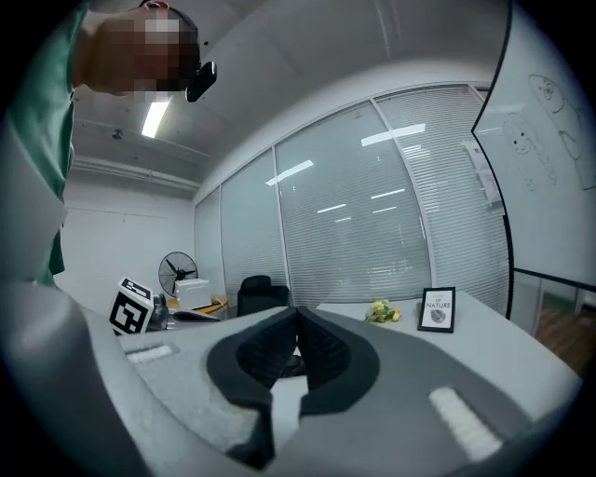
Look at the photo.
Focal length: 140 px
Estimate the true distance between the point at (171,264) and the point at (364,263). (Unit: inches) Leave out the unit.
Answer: 113
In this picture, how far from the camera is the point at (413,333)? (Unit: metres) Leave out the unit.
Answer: 0.41
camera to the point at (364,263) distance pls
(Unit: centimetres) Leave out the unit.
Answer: 93
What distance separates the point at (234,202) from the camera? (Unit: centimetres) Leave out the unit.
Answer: 176
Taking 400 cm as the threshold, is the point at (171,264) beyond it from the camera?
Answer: no
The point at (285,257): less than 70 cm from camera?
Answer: no
